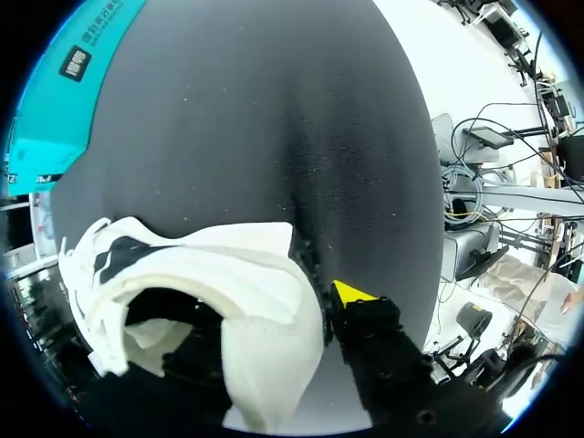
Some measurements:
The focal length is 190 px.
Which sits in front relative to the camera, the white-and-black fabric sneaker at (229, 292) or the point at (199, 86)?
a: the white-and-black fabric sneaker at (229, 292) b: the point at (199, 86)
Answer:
a
